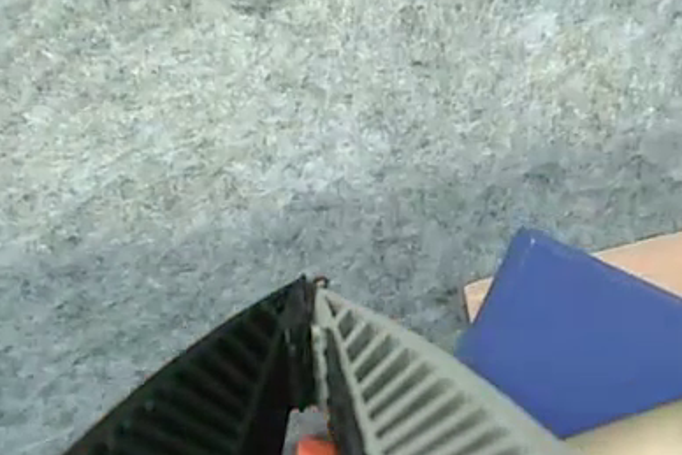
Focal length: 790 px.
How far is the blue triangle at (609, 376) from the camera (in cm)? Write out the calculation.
Actual size ≈ 2.6 cm
Opposite edges: (585, 429), (651, 287)
Size in the image = √((651 − 585)² + (429 − 287)²) = 157 px
Distance from the camera = focal length × actual size / size in the image = 790 × 2.6 / 157 = 13.1 cm
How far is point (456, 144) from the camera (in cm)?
14.1
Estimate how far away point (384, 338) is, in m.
0.114
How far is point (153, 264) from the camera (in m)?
0.146
